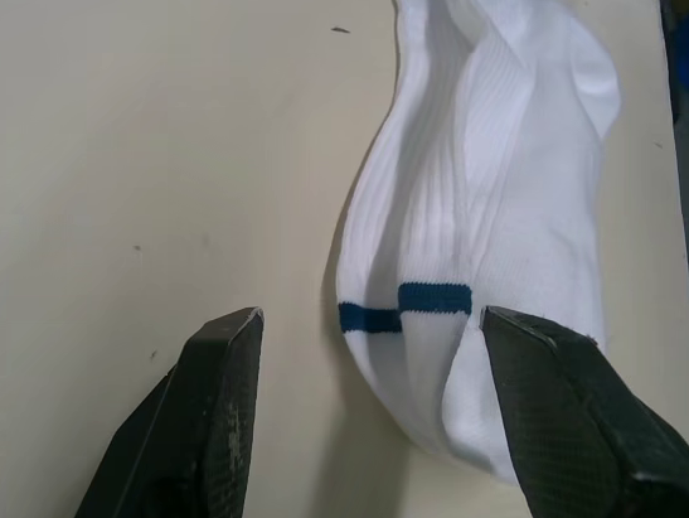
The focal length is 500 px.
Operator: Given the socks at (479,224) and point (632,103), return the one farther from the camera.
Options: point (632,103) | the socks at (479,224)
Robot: point (632,103)
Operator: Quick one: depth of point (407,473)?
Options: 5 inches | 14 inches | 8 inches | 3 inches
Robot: 5 inches
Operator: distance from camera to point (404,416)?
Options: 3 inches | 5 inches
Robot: 5 inches
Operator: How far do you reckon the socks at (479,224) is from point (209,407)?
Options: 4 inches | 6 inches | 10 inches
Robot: 4 inches
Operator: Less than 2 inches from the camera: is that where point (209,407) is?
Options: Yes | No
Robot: No
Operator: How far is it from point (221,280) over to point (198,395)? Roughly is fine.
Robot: 3 inches
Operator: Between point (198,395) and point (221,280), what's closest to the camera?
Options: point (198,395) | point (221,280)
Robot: point (198,395)
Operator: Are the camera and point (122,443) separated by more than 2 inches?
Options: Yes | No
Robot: Yes
